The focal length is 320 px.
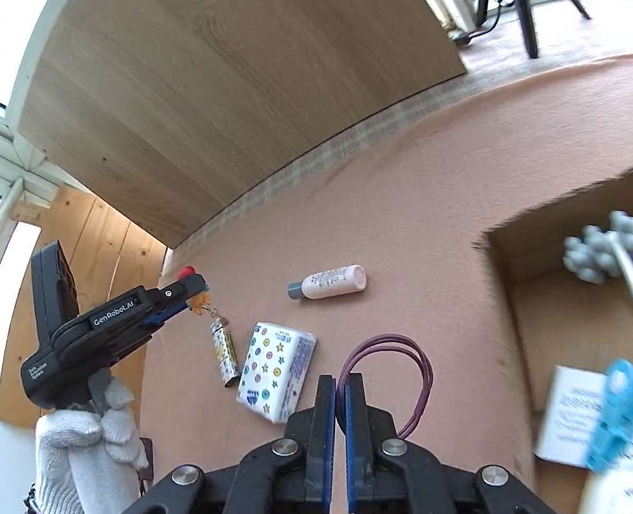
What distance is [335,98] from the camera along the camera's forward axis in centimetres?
33.5

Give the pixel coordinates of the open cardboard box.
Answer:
(509, 315)

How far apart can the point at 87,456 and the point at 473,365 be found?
10.66 inches

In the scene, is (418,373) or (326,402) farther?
(418,373)

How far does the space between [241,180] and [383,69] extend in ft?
0.80

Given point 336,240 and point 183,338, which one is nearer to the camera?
point 336,240

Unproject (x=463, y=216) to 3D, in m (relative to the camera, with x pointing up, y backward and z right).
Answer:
(0.033, -0.219, 0.107)

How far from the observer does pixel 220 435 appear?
0.945ft

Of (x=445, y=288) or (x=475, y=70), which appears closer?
(x=445, y=288)

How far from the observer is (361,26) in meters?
0.26

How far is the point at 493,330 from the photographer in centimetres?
17.2

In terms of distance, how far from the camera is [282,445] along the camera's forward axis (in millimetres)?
74

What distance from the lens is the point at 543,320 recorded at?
14.9 cm

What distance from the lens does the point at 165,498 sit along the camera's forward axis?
5.0cm

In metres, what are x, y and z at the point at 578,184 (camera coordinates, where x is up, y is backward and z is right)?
(0.059, -0.166, 0.181)

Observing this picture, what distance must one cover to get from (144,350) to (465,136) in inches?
22.05

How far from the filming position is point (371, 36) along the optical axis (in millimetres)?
272

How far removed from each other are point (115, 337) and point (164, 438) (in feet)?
0.86
